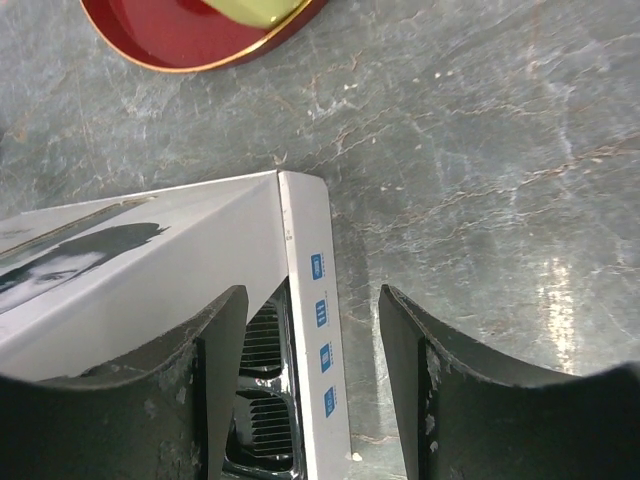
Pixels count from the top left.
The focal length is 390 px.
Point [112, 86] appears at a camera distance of 36.3 cm.
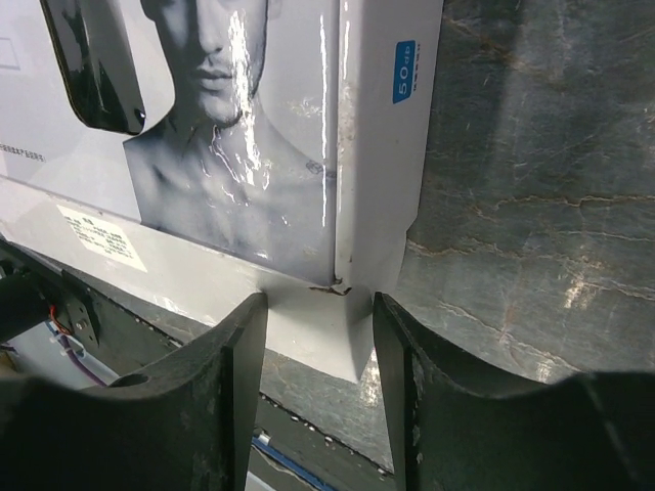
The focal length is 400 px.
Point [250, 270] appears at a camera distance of 14.0 cm.
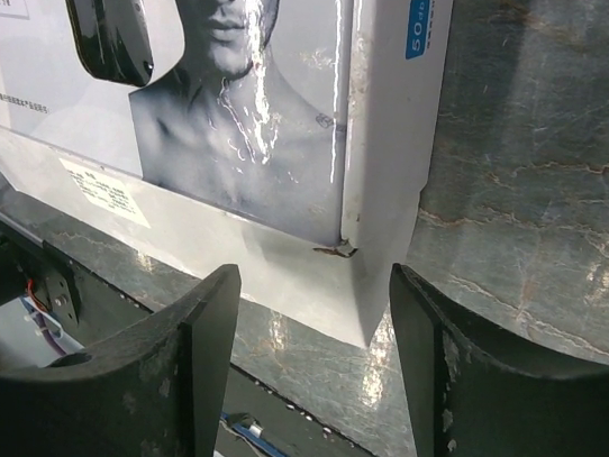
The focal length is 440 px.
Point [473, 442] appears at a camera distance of 7.1 cm.
